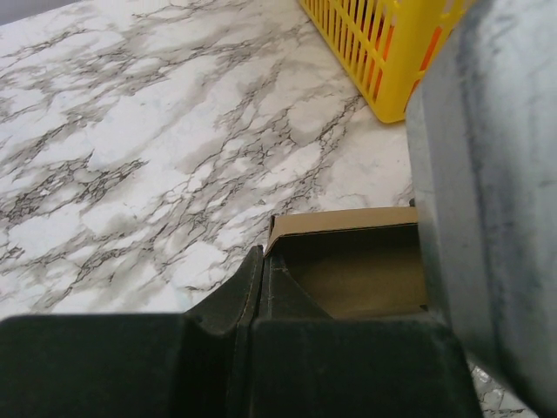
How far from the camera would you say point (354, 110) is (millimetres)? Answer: Approx. 353 millimetres
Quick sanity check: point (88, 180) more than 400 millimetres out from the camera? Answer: No
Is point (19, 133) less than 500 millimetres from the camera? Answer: Yes
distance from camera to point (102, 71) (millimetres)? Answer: Approx. 389 millimetres
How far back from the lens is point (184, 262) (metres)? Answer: Approx. 0.266 metres
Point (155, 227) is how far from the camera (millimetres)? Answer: Approx. 282 millimetres
